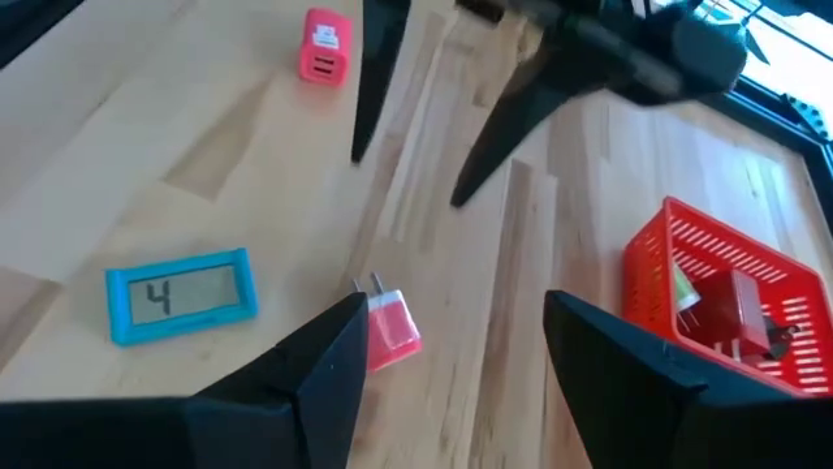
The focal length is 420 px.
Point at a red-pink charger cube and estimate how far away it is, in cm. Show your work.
Pixel: (395, 340)
Endpoints: (370, 298), (397, 360)
Apparent size = √((397 - 370)² + (360 - 298)²) = 68 px
True size ≈ 3.4 cm
Depth = focal length × true size / apparent size = 420 × 3.4 / 68 = 21.0 cm
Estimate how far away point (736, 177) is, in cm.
46.3
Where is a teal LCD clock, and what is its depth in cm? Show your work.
Pixel: (186, 295)
Endpoints: (174, 260), (186, 332)
Apparent size = √((186 - 174)² + (332 - 260)²) = 73 px
True size ≈ 3.6 cm
Depth = focal length × true size / apparent size = 420 × 3.6 / 73 = 20.7 cm
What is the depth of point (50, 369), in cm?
18.4
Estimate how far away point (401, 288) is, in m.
0.262
